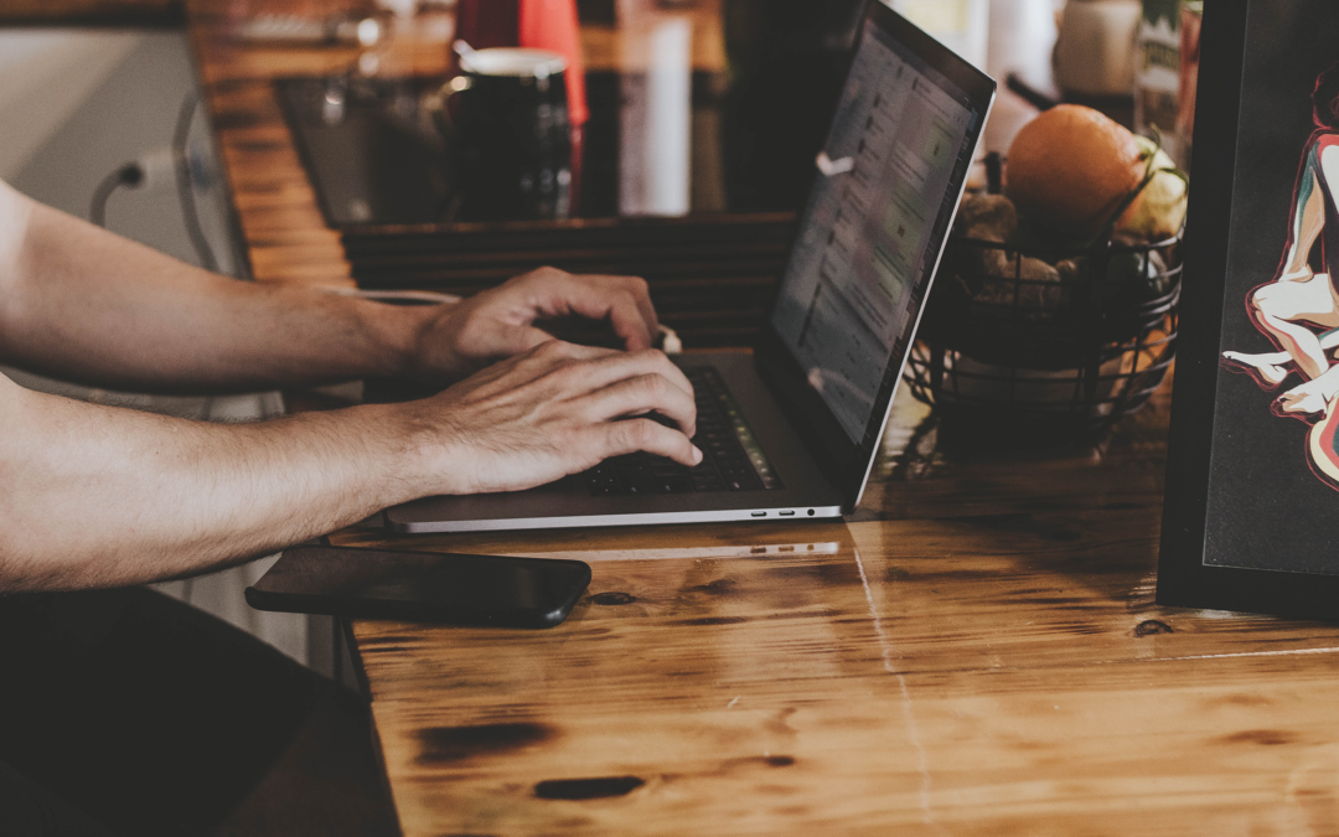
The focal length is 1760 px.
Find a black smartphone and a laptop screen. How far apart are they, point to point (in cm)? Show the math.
Black smartphone: pixel (420, 587), depth: about 86.1 cm
Laptop screen: pixel (875, 230), depth: about 97.2 cm
Offset across the image: about 30.1 cm
Depth offset = 97.2 - 86.1 = 11.1 cm
Distance = sqrt(offset across the image^2 + depth offset^2) = sqrt(30.1^2 + 11.1^2) = 32.1 cm
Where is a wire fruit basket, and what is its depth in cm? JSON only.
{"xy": [1044, 337], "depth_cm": 97.3}
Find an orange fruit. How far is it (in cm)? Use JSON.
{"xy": [1073, 169], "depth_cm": 96.5}
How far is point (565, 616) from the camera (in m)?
0.853
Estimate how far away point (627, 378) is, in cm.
98.3
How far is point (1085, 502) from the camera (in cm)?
97.4
